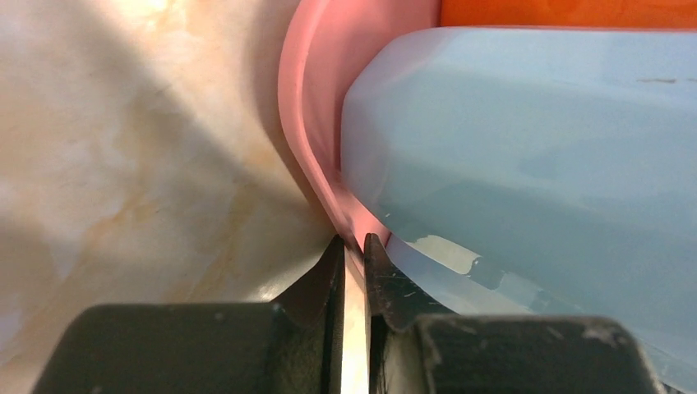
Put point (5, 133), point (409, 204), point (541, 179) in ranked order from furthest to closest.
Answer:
point (409, 204), point (541, 179), point (5, 133)

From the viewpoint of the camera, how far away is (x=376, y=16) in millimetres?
121

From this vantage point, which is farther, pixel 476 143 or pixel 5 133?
pixel 476 143

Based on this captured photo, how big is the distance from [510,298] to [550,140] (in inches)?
1.91

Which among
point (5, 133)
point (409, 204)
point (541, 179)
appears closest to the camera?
point (5, 133)

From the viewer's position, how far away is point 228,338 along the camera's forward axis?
0.03 m

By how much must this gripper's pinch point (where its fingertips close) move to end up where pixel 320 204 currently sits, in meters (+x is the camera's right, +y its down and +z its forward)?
(-0.013, -0.016, -0.014)

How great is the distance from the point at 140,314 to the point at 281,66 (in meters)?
0.08

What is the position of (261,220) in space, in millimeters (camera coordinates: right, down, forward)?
(-30, 8, 114)

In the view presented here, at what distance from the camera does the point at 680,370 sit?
8.0 centimetres

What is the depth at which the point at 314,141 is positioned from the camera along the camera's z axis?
11.9cm

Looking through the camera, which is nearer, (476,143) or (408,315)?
(408,315)

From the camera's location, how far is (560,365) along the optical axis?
30 mm

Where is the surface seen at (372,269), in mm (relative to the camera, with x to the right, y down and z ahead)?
(5, 21, 104)

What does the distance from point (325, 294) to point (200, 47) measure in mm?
64

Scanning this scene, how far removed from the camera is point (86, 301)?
0.08m

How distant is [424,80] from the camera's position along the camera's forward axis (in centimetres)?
10.3

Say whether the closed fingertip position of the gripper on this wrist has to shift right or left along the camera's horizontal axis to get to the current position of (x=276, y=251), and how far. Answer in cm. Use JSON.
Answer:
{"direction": "left", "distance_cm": 2.7}

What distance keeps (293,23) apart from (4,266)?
84 millimetres

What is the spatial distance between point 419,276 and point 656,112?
0.317 feet

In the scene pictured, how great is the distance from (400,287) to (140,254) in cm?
6.5

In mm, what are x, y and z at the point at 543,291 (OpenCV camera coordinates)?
(50, 25, 94)

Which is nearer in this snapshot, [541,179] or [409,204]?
[541,179]

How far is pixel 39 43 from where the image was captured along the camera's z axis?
0.06 metres

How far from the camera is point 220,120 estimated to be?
91 millimetres

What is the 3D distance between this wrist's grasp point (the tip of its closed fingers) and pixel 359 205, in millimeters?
16
